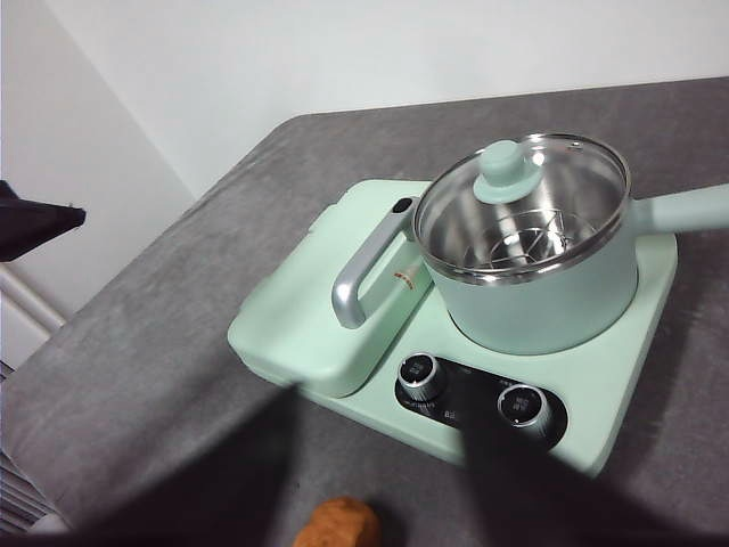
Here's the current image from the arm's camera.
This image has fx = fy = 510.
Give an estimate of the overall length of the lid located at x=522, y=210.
Roughly 0.152 m
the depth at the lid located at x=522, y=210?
Roughly 0.382 m
